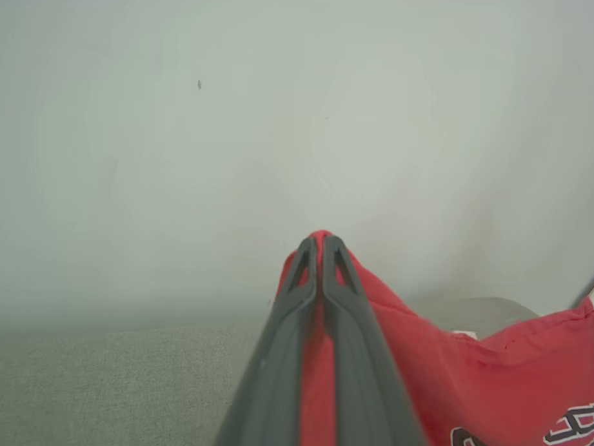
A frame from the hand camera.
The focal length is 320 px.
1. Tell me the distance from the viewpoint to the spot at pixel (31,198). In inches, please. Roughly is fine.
14
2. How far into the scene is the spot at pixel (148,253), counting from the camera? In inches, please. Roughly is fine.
17
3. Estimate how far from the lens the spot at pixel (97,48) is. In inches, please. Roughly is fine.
12
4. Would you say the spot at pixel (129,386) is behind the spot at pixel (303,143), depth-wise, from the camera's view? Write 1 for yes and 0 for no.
0
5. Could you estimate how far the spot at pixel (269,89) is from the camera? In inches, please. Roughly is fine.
15
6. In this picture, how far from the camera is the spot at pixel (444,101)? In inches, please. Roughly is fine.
19
